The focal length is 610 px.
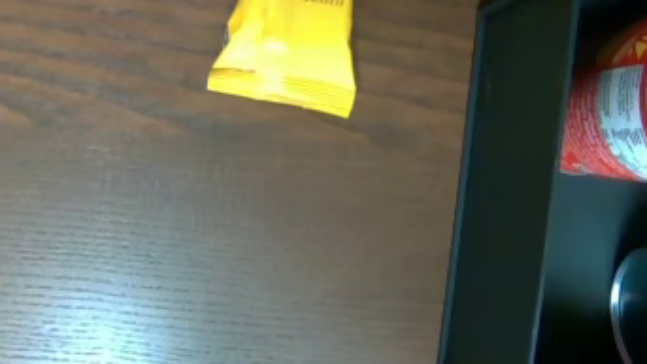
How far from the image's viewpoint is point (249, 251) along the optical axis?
29.6 cm

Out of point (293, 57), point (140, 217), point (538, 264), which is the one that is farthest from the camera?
point (140, 217)

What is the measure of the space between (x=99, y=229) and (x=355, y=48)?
0.15 m

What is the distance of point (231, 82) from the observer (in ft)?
0.88

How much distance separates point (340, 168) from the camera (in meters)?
0.30

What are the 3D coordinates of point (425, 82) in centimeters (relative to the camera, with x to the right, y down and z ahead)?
(4.7, -4.7, 30.0)

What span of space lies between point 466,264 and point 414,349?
5.5cm

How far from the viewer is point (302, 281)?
30.1 cm

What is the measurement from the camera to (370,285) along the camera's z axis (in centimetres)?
30.6

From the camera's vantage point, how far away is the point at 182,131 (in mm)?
286

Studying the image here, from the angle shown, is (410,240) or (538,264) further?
(410,240)

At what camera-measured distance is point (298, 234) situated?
11.76 inches

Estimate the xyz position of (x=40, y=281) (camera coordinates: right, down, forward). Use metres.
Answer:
(-0.138, 0.049, 0.283)

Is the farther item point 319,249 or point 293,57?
point 319,249

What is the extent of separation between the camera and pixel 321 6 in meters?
0.26

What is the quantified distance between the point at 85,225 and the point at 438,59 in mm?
186

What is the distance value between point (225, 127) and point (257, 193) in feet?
0.12

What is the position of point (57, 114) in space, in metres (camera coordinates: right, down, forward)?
(-0.125, -0.032, 0.277)

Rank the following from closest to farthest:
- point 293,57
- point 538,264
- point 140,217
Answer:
point 538,264 < point 293,57 < point 140,217

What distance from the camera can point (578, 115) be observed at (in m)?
0.25

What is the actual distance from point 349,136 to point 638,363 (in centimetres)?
18.2

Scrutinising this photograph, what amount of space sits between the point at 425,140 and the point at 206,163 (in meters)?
0.10

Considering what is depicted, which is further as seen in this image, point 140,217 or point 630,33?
point 140,217
